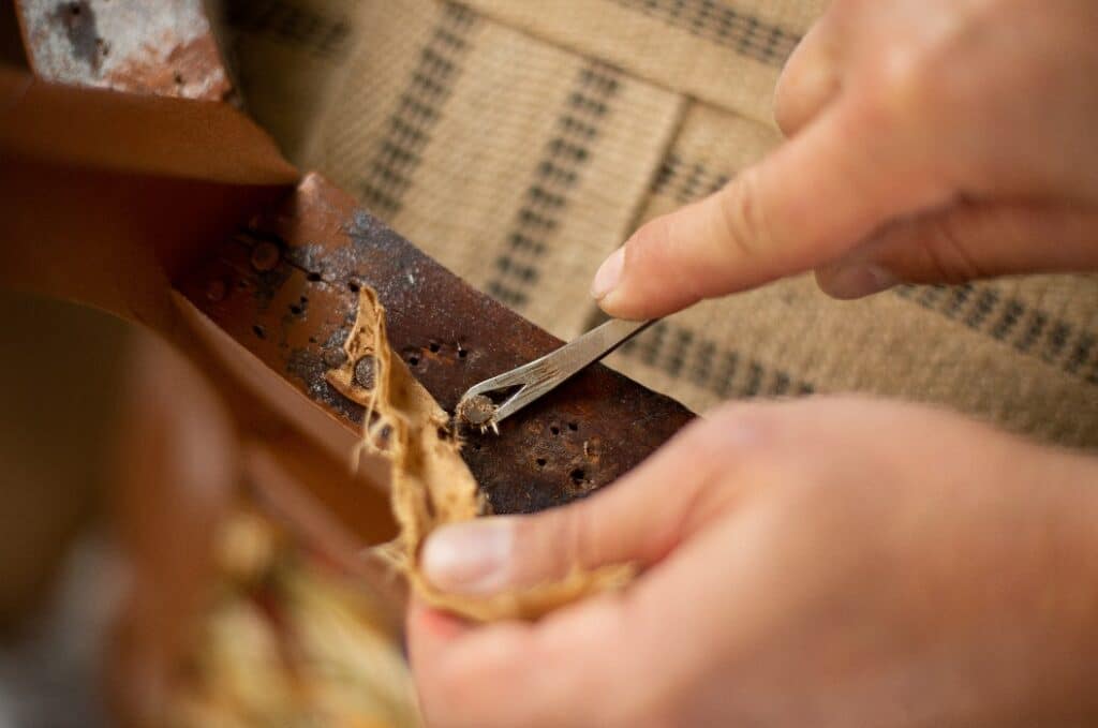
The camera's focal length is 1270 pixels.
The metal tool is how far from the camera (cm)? 28.0
